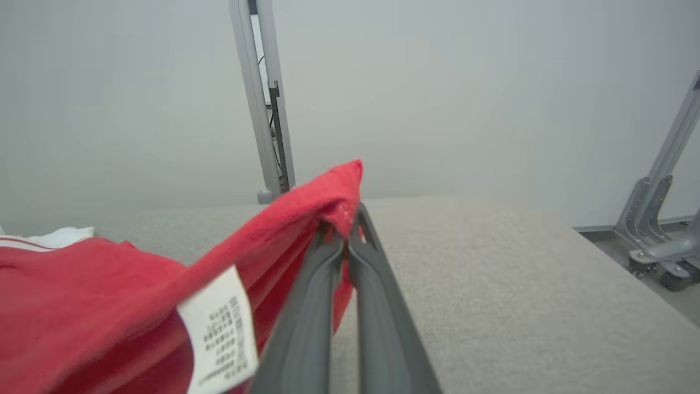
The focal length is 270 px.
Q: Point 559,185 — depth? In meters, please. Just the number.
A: 0.707
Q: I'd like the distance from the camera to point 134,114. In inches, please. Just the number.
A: 23.2
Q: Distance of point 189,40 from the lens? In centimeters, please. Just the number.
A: 53.1
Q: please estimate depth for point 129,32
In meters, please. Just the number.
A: 0.516
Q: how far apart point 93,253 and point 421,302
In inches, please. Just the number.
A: 12.4
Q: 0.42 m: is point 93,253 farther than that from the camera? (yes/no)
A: No.
